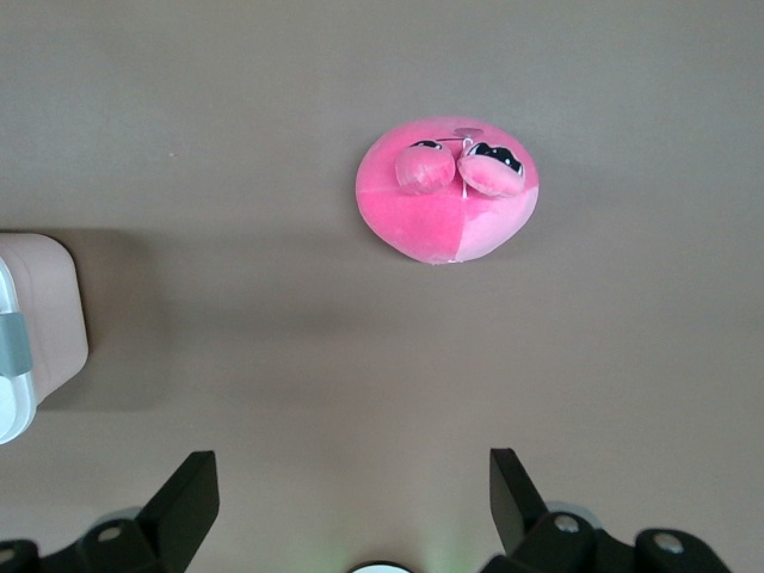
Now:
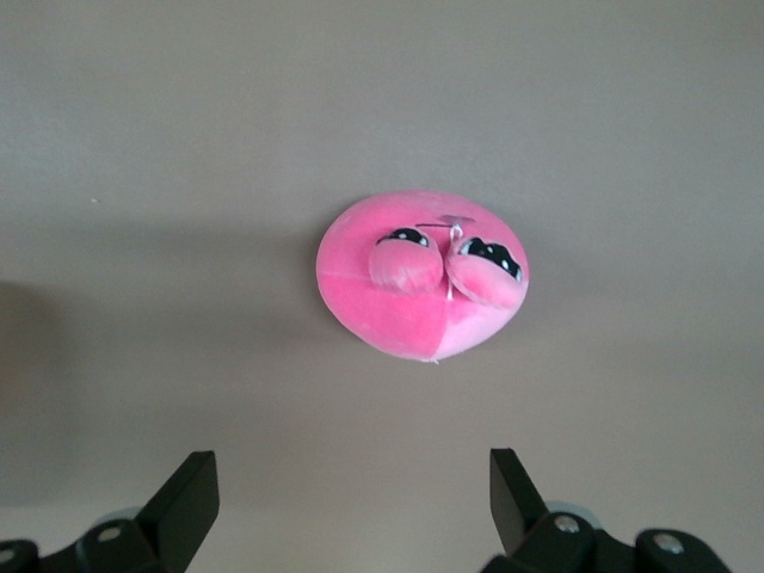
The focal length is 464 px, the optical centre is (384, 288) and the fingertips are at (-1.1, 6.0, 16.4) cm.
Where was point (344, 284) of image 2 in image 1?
[378, 197]
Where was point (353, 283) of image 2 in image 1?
[386, 194]
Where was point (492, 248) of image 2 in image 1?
[496, 150]
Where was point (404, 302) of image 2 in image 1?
[427, 202]
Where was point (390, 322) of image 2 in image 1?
[418, 224]
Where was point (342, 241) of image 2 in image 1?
[375, 162]
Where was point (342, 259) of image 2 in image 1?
[375, 177]
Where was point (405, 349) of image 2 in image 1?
[432, 249]
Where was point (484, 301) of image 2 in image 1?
[490, 190]
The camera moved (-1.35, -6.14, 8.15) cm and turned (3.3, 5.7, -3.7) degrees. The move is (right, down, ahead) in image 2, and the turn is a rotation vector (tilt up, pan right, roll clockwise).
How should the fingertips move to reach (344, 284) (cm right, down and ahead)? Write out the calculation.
Match in image 1: (378, 197)
Lens distortion: small
With the camera's turn undone = (378, 197) rotated by (-3.3, -5.7, 3.7) degrees = (337, 222)
Shift in y = 222 − 284 = -62 px
Pixels from centre = 222 − 288 = -66 px
Depth = (focal length × move down − pixels from centre × move ahead) ÷ shift = (464 × (-6.14) − (-66) × 8.15) ÷ (-62) = (-2848.96 − (-537.9)) ÷ (-62) = -2311.06 ÷ (-62) = 37.3 cm
Right of the camera = (x − centre x) × depth ÷ focal length = (344 − 384) × 37.3 ÷ 464 = -3.2 cm
Down from the camera = (y − centre y) × depth ÷ focal length = (284 − 288) × 37.3 ÷ 464 = -0.3 cm
Offset = (right, down, depth) − fingertips = (-3.2, -0.3, 37.3) − (-1.1, 6.0, 16.4) = (-2.1, -6.3, 20.9) cm
Is that point where the fingertips would close? no
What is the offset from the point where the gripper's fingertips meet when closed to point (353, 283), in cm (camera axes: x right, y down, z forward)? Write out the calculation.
Match in image 1: (386, 194)
Lens distortion: small
With the camera's turn undone = (386, 194) rotated by (-3.3, -5.7, 3.7) degrees = (345, 220)
Shift in y = 220 − 283 = -63 px
Pixels from centre = 220 − 288 = -68 px
Depth = (focal length × move down − pixels from centre × move ahead) ÷ shift = (464 × (-6.14) − (-68) × 8.15) ÷ (-63) = (-2848.96 − (-554.2)) ÷ (-63) = -2294.76 ÷ (-63) = 36.4 cm
Right of the camera = (x − centre x) × depth ÷ focal length = (353 − 384) × 36.4 ÷ 464 = -2.4 cm
Down from the camera = (y − centre y) × depth ÷ focal length = (283 − 288) × 36.4 ÷ 464 = -0.4 cm
Offset = (right, down, depth) − fingertips = (-2.4, -0.4, 36.4) − (-1.1, 6.0, 16.4) = (-1.3, -6.4, 20.0) cm
Is that point where the fingertips would close? no
